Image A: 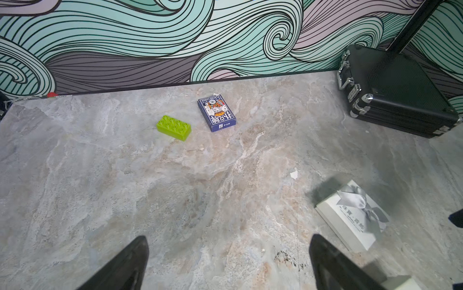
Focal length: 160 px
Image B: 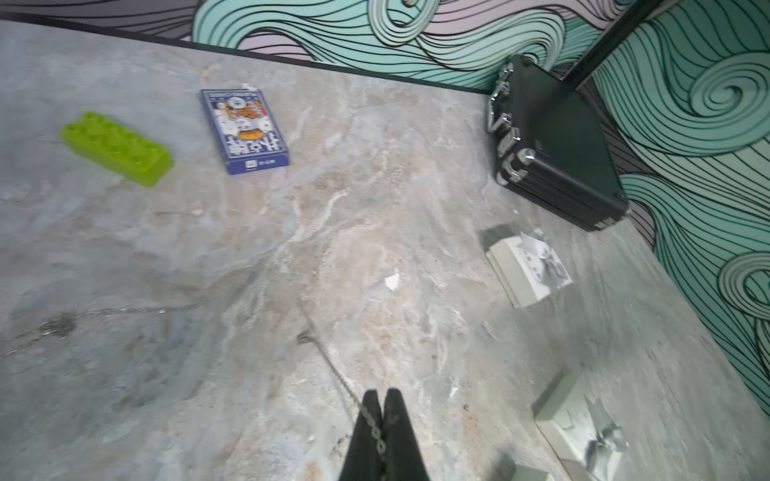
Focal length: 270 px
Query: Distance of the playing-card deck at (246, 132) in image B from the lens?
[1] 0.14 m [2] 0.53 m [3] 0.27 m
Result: 3
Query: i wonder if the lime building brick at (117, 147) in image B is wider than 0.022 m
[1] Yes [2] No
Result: 1
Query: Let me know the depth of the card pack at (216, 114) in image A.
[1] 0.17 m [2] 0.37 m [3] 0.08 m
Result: 2
